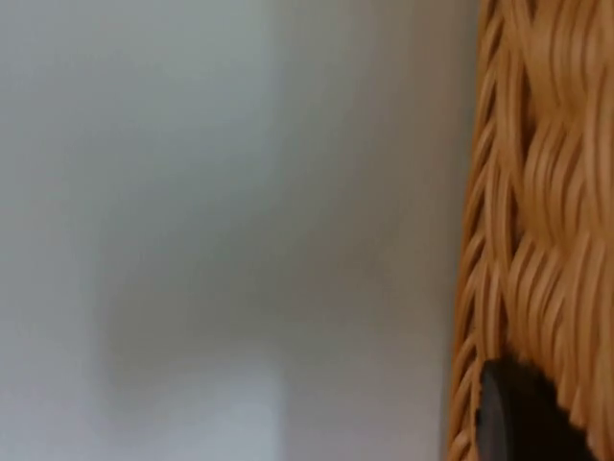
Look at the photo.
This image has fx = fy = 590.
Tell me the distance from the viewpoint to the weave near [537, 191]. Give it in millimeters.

113

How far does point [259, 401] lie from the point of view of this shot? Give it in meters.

0.137

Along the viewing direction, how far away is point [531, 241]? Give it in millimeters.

119

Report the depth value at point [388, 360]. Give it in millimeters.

154

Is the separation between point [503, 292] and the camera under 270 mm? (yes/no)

Yes

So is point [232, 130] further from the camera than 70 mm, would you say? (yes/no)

Yes

